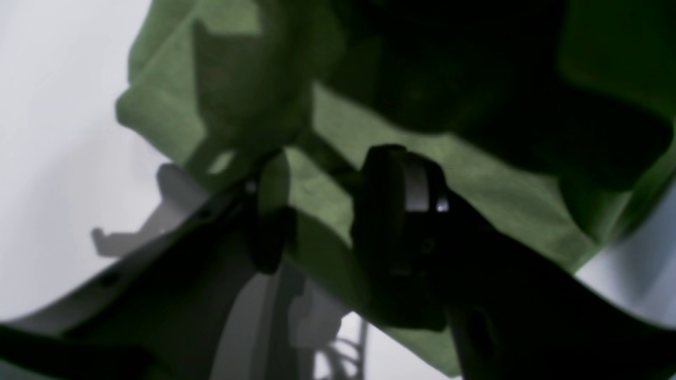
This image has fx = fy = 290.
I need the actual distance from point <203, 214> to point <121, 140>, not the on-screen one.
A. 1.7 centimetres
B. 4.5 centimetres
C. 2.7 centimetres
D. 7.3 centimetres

D

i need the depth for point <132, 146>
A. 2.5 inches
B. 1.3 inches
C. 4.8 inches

C

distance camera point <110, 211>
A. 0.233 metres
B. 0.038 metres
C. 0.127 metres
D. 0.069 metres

C

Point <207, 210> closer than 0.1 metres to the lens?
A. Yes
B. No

A

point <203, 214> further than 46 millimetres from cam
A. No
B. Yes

B

